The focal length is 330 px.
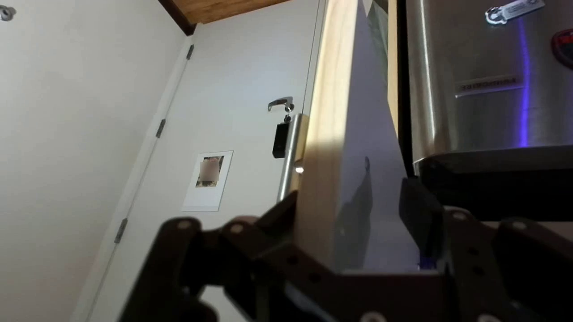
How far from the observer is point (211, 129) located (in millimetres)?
1909

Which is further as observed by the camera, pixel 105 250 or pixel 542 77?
pixel 105 250

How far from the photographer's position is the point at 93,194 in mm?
1771

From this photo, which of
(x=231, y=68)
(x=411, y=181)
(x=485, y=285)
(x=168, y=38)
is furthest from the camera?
(x=168, y=38)

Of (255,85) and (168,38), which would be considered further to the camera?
(168,38)

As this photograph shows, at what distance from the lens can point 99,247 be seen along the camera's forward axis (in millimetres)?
1767

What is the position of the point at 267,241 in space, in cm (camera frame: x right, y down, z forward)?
(-0.7, 2.7, 11.0)

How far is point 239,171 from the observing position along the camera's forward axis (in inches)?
64.82

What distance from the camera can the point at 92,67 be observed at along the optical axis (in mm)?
1836

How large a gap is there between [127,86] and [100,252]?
994 mm

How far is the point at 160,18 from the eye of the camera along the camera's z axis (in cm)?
234.2

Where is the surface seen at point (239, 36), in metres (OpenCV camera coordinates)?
(-0.346, -0.881, 2.301)

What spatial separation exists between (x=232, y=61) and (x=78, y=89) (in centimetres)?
90.3

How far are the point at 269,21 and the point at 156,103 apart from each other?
95.4cm

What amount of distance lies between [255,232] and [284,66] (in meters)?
1.904

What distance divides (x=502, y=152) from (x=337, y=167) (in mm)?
357

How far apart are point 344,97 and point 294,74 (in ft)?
5.767

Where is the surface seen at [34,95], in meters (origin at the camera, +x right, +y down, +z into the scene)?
(-1.209, -0.315, 1.563)

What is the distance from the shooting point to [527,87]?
0.428 metres

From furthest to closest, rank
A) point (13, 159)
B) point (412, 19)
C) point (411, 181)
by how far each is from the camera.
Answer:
point (13, 159)
point (412, 19)
point (411, 181)

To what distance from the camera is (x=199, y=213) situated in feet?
5.293

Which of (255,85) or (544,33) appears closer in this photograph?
(544,33)

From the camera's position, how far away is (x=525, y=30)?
471 millimetres
